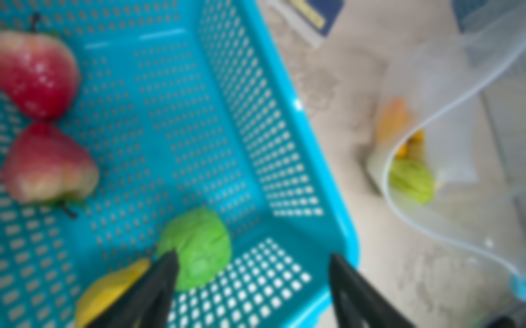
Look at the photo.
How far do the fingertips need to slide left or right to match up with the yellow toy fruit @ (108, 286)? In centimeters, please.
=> left 11.9 centimeters
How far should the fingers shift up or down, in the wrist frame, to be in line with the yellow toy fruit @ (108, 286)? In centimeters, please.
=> down 7.2 centimeters
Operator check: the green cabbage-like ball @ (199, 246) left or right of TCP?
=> left
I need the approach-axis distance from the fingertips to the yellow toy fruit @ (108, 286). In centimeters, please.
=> ~3.3 centimeters
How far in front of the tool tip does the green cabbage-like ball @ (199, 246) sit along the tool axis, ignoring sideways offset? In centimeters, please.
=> ~4.8 centimeters
